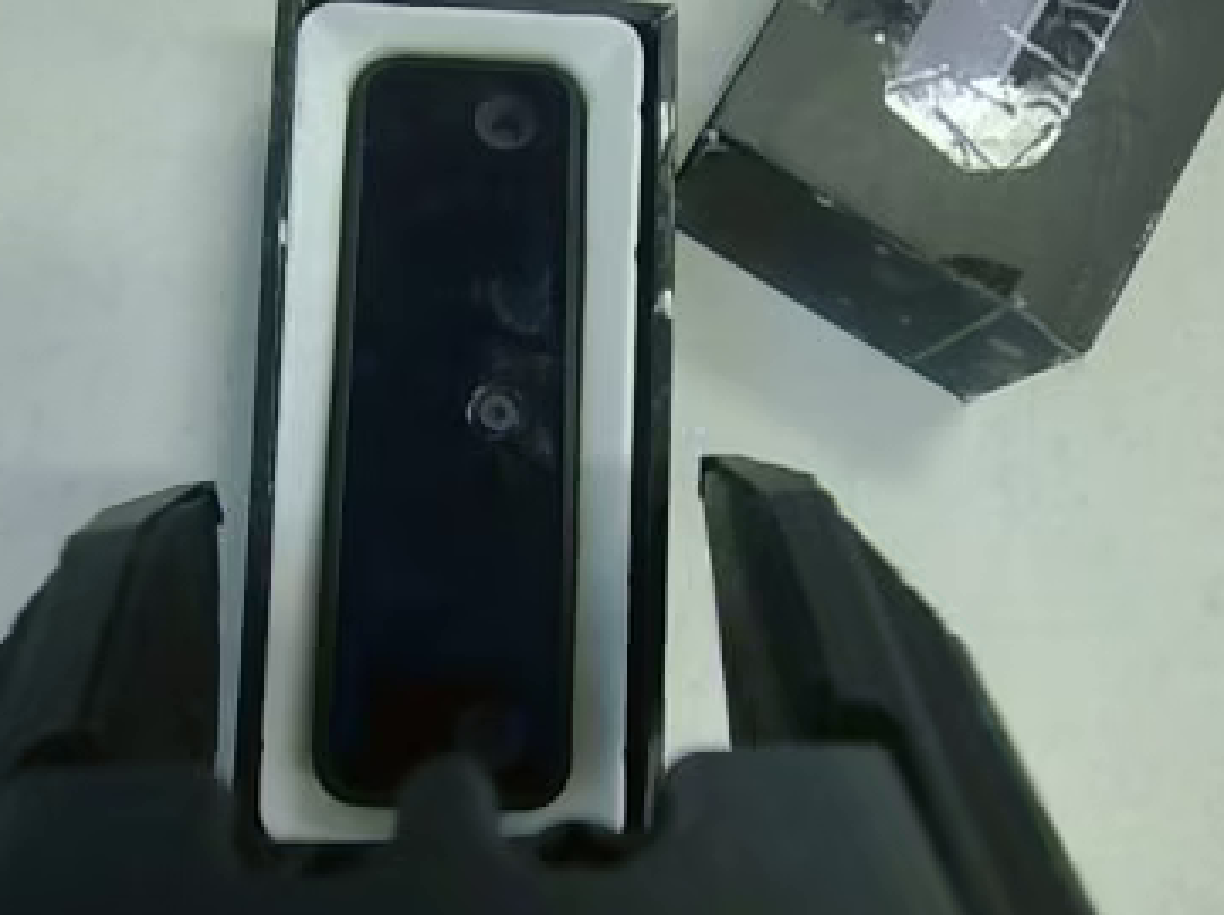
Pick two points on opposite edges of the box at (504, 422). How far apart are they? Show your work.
Real size ≈ 4.9 cm
Endpoints: (255, 413), (665, 428)
Apparent size = √((665 − 255)² + (428 − 413)²) = 410 px
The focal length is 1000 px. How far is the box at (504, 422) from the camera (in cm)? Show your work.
Distance = focal length × real size / apparent size = 1000 × 4.9 / 410 = 12.0 cm
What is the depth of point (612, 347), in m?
0.121
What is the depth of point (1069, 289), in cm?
12.2
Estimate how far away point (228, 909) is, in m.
0.054
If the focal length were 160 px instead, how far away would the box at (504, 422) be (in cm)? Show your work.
Distance = focal length × real size / apparent size = 160 × 4.9 / 410 = 1.9 cm
